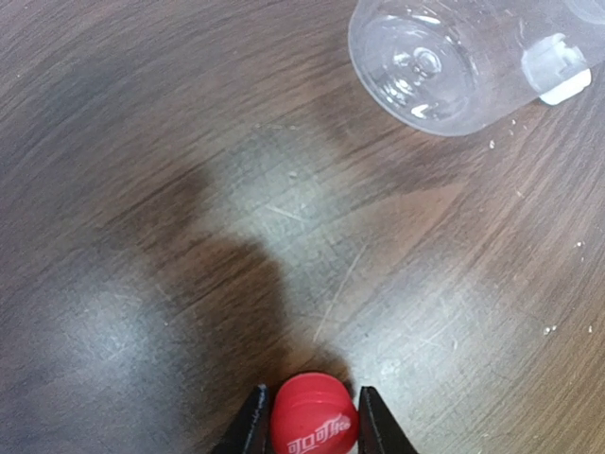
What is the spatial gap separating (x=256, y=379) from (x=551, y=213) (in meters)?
0.146

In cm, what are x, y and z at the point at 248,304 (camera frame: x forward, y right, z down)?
(9.6, -2.0, 2.1)

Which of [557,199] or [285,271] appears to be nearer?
[285,271]

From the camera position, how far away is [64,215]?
8.7 cm

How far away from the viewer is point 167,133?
0.313ft

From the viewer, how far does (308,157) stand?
0.103 m

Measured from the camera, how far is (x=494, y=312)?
11.2 cm

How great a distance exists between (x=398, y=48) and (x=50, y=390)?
7.48 inches

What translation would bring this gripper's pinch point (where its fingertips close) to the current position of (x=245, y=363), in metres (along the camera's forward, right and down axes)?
(0.002, -0.022, -0.012)

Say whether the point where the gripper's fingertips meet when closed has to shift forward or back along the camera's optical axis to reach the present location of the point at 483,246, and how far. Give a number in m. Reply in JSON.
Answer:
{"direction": "forward", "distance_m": 0.019}

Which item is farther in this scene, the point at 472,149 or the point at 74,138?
the point at 472,149

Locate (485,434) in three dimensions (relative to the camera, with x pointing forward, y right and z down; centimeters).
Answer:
(10.8, 7.8, 8.8)

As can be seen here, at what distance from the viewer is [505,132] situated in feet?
0.391

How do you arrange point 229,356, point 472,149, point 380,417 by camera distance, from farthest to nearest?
point 472,149, point 229,356, point 380,417

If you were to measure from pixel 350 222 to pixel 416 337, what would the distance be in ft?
0.155

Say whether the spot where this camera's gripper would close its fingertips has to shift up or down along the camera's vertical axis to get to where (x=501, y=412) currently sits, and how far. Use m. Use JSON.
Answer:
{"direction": "down", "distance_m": 0.026}

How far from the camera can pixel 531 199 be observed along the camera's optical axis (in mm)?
119

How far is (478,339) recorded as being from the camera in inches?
4.32

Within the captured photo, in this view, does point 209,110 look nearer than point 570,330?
Yes

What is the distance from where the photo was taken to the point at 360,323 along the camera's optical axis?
0.334ft

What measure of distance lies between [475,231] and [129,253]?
0.124 metres

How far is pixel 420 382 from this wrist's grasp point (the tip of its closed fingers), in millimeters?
41

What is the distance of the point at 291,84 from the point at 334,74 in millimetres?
17

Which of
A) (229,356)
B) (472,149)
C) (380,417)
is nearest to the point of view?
(380,417)

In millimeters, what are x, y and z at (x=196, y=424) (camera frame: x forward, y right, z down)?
(90, -39, 63)

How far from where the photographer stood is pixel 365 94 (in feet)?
0.354

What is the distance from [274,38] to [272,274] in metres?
0.087
